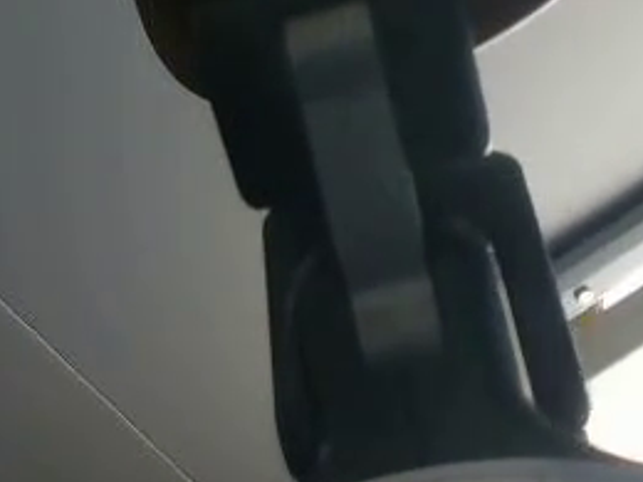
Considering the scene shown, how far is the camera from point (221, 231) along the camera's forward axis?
163.5cm

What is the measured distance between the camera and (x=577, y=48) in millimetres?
1660

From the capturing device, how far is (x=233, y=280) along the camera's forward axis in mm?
1688

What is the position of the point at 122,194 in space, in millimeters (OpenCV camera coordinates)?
(-207, -49, 1553)

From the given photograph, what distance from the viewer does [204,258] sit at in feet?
5.41

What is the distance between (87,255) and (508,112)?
48.8 centimetres

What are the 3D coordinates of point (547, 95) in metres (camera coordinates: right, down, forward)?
(0.247, -0.160, 1.686)

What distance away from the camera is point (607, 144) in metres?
1.77

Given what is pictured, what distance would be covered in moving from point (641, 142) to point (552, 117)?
14.0 cm

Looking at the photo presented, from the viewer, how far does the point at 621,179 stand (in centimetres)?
181.6

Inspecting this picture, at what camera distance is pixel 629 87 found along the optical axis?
1.73 meters

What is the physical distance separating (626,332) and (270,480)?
512 mm

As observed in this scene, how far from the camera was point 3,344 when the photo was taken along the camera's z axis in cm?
163.2

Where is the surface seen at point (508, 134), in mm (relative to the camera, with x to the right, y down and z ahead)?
(206, -118, 1701)

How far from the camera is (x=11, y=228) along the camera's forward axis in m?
1.53

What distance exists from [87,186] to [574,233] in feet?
2.08
